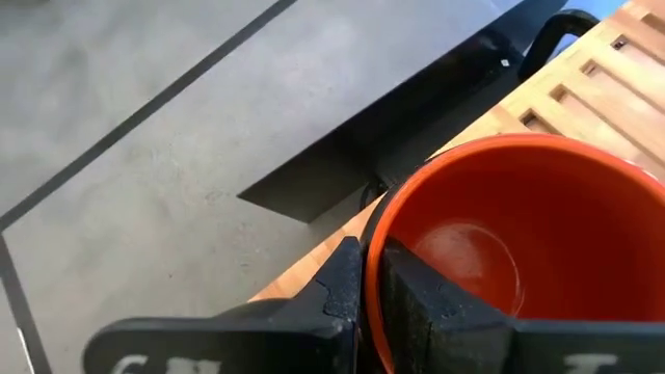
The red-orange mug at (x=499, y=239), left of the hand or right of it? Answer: right
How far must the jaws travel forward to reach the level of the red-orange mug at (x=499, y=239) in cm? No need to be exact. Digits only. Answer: 3
